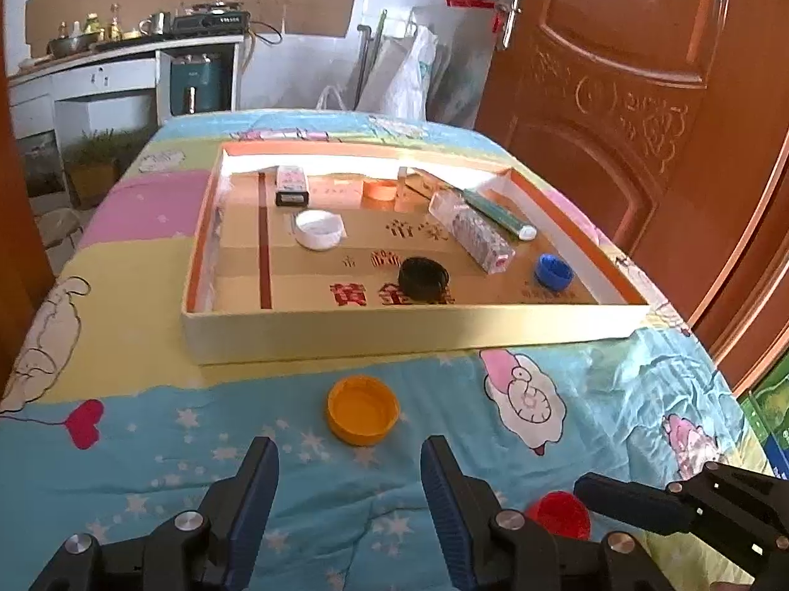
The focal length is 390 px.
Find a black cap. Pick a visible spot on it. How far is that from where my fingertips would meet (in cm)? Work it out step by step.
Where the fingertips would meet: pixel (352, 447), depth ≈ 13.1 cm
Black cap: pixel (424, 278), depth ≈ 22.6 cm
Forward = object depth - fingertip depth = 22.6 - 13.1 = 9.5 cm
Right of the fingertips ≈ 4.3 cm
Down from the fingertips ≈ -7.5 cm
Straight-line distance = sqrt(forward^2 + right^2 + down^2) = sqrt(9.5^2 + 4.3^2 + (-7.5)^2) = 12.8 cm
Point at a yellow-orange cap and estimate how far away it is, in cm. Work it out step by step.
Position in the image: (362, 410)
Edge pixels: (331, 388), (389, 432)
Size in pixels = sqrt((389 - 331)^2 + (432 - 388)^2) = 73 px
Real size ≈ 3.1 cm
Depth = focal length * real size / size in pixels = 390 * 3.1 / 73 = 16.6 cm
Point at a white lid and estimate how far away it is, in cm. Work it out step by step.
Position in the image: (318, 229)
Edge pixels: (292, 230), (345, 230)
Size in pixels = 345 - 292 = 53 px
Real size ≈ 3.4 cm
Depth = focal length * real size / size in pixels = 390 * 3.4 / 53 = 25.0 cm
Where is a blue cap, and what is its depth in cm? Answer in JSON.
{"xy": [553, 271], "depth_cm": 27.1}
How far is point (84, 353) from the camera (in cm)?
16.4
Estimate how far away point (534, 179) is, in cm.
47.0
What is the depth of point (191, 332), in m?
0.157
